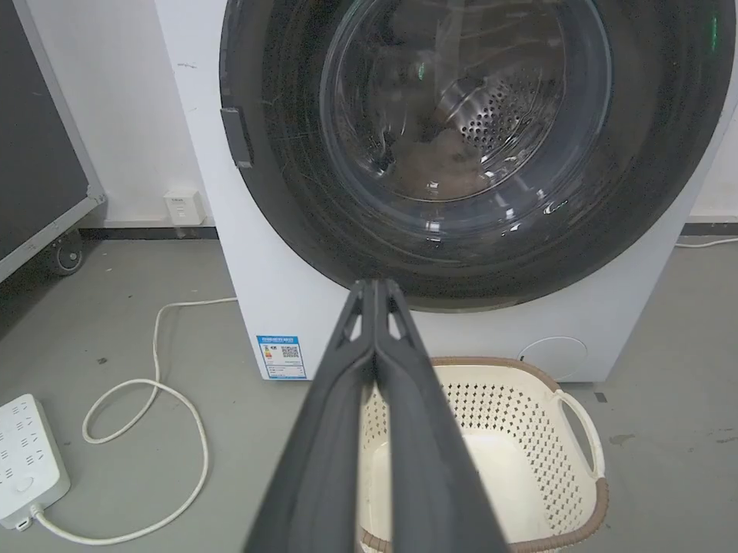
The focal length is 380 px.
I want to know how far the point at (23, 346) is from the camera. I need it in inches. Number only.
33.4
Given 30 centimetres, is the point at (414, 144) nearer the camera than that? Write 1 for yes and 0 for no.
0
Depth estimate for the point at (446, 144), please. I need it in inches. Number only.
18.1
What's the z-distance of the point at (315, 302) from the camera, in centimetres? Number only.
57.4
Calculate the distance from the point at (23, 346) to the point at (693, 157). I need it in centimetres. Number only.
125.4
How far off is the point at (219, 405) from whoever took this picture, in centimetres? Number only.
69.2
